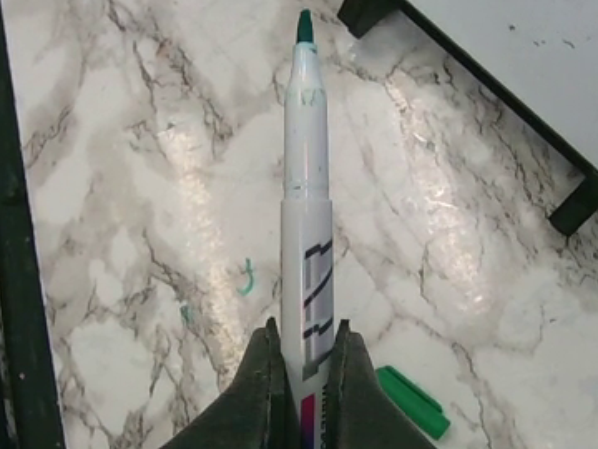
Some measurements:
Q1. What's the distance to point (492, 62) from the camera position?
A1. Point (492, 62) sits 29.4 cm from the camera.

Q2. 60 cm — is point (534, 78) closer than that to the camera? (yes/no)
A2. yes

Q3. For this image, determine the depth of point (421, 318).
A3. The depth of point (421, 318) is 30.2 cm.

